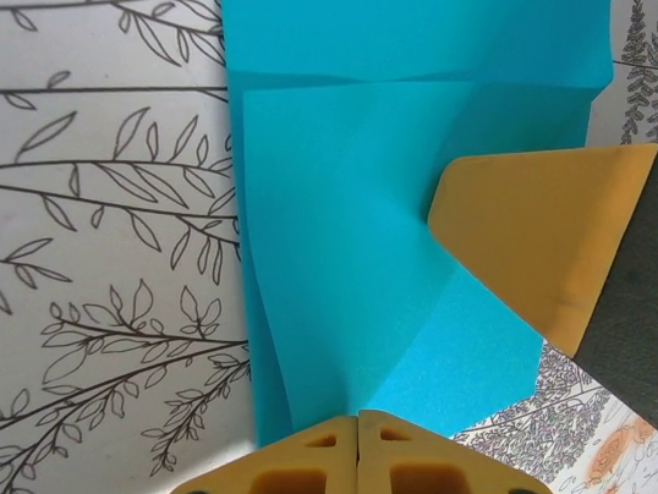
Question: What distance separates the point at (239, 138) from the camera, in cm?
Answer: Its depth is about 7.7 cm.

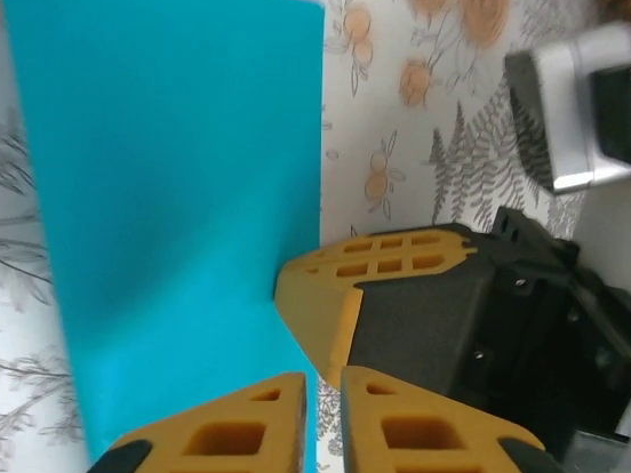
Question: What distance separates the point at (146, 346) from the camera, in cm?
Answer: Its depth is about 13.2 cm.

